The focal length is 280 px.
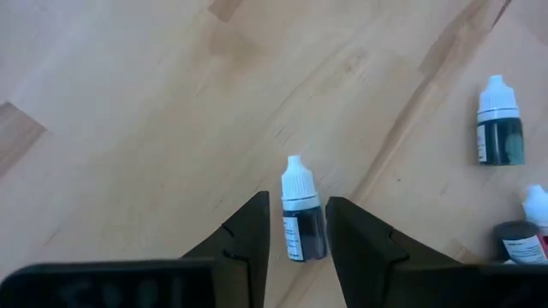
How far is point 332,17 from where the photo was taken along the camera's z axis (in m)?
0.151

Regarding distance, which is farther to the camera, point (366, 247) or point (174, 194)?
point (174, 194)

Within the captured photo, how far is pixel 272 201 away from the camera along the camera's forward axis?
0.141m

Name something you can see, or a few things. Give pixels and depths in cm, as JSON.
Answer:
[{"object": "small white-capped vial", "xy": [301, 217], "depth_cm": 12.6}]

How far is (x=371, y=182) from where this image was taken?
14.8 centimetres

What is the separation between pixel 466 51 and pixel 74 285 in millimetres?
199

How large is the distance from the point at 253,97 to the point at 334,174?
0.058 m

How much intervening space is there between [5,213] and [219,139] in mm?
104

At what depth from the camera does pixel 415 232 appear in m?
0.148

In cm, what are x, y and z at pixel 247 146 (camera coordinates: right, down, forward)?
(-1.4, -0.5, 14.2)

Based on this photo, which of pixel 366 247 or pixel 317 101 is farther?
pixel 317 101

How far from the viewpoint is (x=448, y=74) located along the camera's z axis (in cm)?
15.6

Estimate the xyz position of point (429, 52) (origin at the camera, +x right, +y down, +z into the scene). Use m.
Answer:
(0.087, -0.059, 0.156)

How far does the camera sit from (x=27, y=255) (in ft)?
0.420

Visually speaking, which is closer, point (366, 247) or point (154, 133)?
point (366, 247)

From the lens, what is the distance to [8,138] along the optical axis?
130mm

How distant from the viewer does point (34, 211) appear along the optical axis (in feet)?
0.424

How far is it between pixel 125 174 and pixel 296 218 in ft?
0.281
